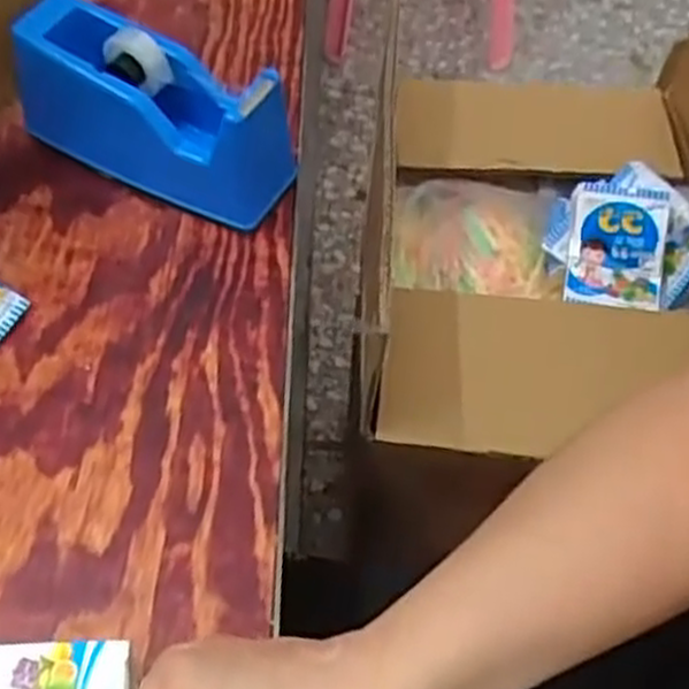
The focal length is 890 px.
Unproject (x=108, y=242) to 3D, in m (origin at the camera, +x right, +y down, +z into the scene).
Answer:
(-0.169, -0.073, 0.626)

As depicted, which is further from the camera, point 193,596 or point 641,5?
point 641,5

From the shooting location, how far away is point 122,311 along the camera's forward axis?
1.932 ft

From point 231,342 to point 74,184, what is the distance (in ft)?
0.67

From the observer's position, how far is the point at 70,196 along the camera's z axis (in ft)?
2.19

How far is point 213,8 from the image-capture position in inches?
31.24

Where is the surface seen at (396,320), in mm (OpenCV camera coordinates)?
(42, -20, 734)

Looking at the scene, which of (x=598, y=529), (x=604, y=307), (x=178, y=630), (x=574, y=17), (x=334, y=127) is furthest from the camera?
(x=574, y=17)

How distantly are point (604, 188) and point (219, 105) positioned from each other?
0.32m

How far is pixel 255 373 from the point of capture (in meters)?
0.56

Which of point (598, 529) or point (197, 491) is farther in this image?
point (197, 491)

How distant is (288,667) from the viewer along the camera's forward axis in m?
0.34

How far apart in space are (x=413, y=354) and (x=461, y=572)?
1.372 ft

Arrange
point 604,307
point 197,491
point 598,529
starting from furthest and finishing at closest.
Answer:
point 604,307, point 197,491, point 598,529

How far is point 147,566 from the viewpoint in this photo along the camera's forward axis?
1.601 ft

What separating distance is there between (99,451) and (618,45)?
1.72m

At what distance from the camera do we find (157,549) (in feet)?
1.62

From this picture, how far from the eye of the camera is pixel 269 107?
0.58 m

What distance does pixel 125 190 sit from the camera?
2.157 ft

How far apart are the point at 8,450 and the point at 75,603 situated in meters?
0.11

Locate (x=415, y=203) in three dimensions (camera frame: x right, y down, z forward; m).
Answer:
(0.062, -0.125, 0.787)

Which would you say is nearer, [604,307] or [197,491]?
[197,491]

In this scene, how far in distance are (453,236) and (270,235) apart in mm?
218
